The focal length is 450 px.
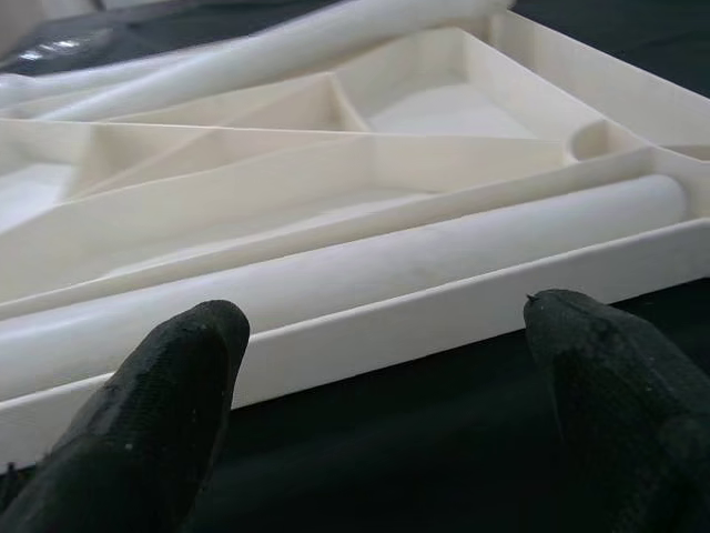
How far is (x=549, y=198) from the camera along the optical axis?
18.1 cm

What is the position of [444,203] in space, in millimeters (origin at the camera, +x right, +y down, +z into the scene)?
(35, -26, 185)

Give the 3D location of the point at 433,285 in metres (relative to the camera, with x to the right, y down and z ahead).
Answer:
(0.027, 0.007, 0.162)

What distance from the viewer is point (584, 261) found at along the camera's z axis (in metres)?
0.149

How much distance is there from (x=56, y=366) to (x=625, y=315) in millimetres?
172

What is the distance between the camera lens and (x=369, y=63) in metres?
0.345

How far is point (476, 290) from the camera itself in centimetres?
14.7

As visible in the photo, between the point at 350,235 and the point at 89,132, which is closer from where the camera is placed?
the point at 350,235

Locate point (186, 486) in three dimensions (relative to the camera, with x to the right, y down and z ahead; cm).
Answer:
(-2.6, 3.3, 6.7)

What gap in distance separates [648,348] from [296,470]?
0.396 feet

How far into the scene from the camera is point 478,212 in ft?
0.596

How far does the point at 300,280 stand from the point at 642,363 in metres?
0.116

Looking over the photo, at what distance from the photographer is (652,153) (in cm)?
18.9

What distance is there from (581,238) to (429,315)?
6.7 cm

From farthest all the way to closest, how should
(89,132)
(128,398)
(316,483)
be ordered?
(89,132)
(316,483)
(128,398)

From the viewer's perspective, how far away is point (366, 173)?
0.246m

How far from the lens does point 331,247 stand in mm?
171

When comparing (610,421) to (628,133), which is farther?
(628,133)

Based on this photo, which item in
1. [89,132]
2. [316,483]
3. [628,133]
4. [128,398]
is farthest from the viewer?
[89,132]

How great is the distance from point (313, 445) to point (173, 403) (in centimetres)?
10.0

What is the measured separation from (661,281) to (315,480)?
0.144 m

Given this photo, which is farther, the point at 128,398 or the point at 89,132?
the point at 89,132

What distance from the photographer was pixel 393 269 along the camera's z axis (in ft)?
0.536
